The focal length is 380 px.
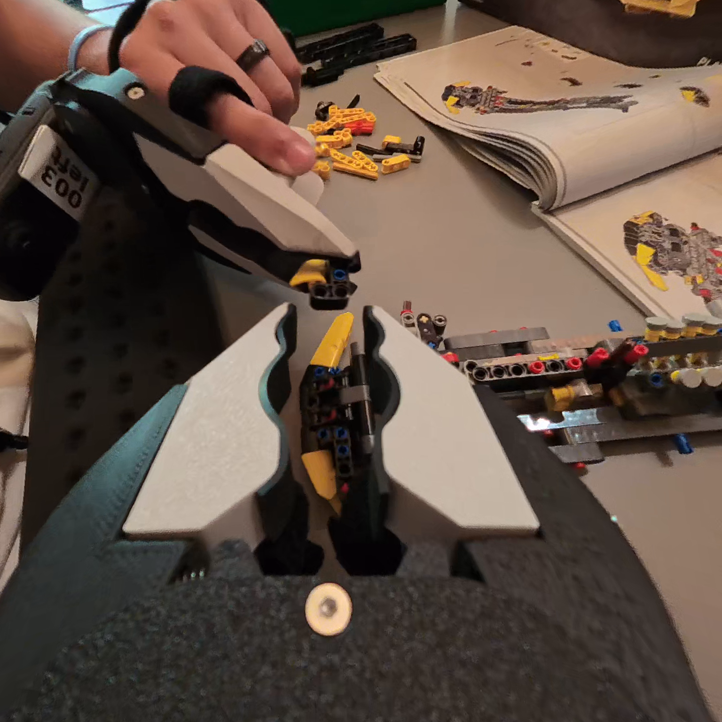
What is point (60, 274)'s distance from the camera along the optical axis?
0.222m

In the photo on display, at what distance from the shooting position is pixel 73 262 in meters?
0.227

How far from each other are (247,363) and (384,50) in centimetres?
44.2

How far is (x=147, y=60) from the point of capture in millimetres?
154

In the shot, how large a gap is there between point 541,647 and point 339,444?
4.82 inches

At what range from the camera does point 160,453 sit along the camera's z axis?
74mm

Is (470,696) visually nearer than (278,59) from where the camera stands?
Yes

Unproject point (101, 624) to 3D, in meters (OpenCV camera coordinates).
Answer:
(-0.033, 0.033, 0.047)

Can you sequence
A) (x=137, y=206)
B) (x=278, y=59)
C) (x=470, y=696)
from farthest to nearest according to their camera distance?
1. (x=137, y=206)
2. (x=278, y=59)
3. (x=470, y=696)

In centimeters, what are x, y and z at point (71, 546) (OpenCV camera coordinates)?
(-4.6, 2.9, 5.8)

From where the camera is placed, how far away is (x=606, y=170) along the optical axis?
256 mm

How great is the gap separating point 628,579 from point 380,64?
471mm

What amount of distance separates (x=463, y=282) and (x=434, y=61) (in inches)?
11.66

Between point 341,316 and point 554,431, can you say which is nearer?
point 554,431

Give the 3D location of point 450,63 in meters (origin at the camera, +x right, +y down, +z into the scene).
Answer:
(0.088, -0.304, 0.380)

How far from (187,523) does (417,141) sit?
1.038ft

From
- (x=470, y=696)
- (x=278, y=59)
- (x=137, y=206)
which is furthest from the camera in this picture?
(x=137, y=206)

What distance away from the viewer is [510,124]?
0.928ft

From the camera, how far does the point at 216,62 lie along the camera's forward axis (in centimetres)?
16.0

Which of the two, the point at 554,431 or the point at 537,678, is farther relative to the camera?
the point at 554,431

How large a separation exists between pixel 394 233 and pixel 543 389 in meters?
0.146

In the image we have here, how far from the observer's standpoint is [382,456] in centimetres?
7.7

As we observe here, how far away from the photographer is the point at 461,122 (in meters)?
0.316
